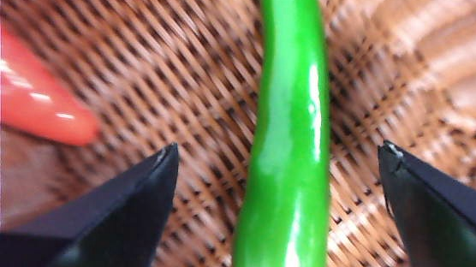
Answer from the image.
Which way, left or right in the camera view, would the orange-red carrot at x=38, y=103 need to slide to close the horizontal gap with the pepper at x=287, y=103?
right

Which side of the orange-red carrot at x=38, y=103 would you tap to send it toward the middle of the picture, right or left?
left

